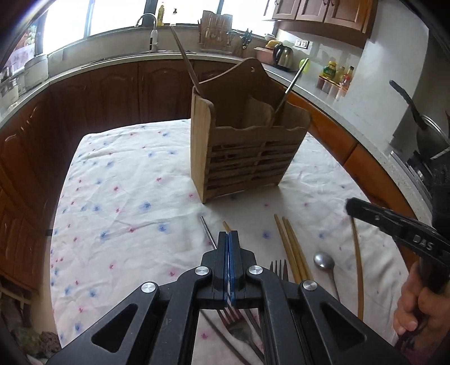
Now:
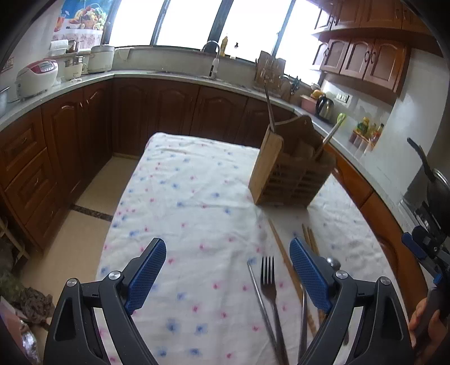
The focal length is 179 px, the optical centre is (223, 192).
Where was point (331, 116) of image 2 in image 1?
[291, 64]
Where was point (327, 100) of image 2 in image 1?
[284, 48]
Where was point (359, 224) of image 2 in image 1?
[348, 189]
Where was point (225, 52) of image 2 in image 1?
[164, 21]
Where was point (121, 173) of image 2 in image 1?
hidden
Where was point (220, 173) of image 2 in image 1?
[151, 169]
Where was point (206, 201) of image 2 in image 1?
[134, 220]
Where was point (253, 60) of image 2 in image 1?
[196, 22]
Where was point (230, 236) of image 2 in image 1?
[171, 268]
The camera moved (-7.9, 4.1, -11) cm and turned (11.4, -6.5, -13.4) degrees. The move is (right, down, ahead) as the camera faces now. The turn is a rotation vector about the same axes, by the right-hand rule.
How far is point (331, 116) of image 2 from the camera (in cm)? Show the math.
In image 1: (291, 64)
Lens distortion: too large to triangulate
Depth by eye: about 132.3 cm
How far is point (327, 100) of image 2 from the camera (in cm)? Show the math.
In image 1: (284, 48)
Lens distortion: too large to triangulate
Depth by eye: about 124.4 cm
